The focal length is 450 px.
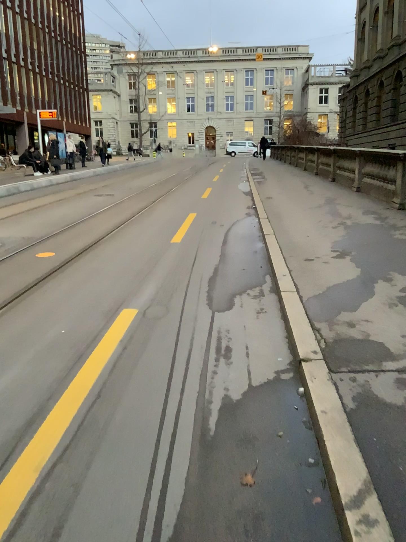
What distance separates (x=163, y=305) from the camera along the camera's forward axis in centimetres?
431

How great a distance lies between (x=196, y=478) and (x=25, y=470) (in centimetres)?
82

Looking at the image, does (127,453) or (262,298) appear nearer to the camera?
(127,453)

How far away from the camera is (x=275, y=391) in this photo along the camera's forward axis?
275 centimetres

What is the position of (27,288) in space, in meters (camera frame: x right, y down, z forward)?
(-1.92, 0.25, 4.94)

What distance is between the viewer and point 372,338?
3225mm

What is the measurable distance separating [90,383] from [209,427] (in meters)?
0.90

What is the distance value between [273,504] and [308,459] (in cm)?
33

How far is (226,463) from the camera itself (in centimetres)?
215

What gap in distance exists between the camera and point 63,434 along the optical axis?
2.40 meters

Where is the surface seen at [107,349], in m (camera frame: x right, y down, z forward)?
(-0.71, 0.63, 3.38)

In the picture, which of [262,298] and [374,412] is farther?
[262,298]

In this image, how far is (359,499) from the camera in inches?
70.7

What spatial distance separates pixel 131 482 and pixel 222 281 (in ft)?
10.0

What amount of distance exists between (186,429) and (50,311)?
89.4 inches

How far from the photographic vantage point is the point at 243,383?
2.87 m

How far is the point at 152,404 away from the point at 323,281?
246cm

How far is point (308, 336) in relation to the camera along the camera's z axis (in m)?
3.33

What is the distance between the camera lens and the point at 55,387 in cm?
287

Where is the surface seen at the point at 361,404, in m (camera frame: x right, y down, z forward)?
(0.86, 0.75, 2.44)
